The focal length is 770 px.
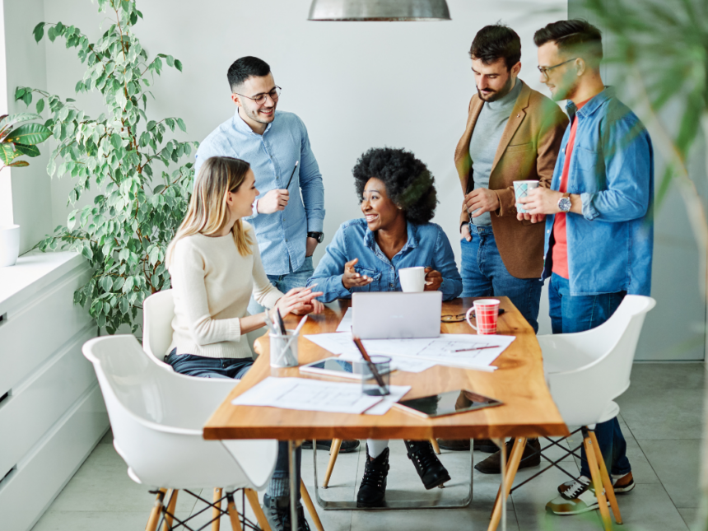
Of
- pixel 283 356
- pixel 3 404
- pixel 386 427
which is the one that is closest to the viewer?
pixel 386 427

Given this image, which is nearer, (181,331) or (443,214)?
(181,331)

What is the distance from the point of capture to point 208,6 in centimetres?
406

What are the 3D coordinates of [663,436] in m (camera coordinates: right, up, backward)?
(1.47, -0.81, -3.61)

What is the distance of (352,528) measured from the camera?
2826 mm

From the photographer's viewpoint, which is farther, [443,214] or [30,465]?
[443,214]

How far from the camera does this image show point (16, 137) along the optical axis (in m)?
3.25

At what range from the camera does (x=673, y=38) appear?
58cm

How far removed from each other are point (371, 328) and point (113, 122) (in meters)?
1.82

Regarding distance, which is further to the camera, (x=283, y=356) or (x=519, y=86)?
(x=519, y=86)

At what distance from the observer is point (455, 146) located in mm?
3789

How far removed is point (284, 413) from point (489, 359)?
683 millimetres

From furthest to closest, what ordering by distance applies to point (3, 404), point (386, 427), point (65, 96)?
point (65, 96)
point (3, 404)
point (386, 427)

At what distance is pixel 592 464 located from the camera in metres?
2.53

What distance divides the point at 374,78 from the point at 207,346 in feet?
6.64

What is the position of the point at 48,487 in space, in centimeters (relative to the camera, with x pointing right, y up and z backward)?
(-121, -88, -304)

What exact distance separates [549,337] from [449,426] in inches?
51.8

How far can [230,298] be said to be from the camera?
2.83m

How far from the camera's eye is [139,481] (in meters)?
2.12

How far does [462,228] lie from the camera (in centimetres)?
336

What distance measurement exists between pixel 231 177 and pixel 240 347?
2.02 ft

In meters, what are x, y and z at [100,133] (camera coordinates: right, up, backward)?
(-1.11, 0.58, -3.37)

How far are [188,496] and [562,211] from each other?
73.8 inches
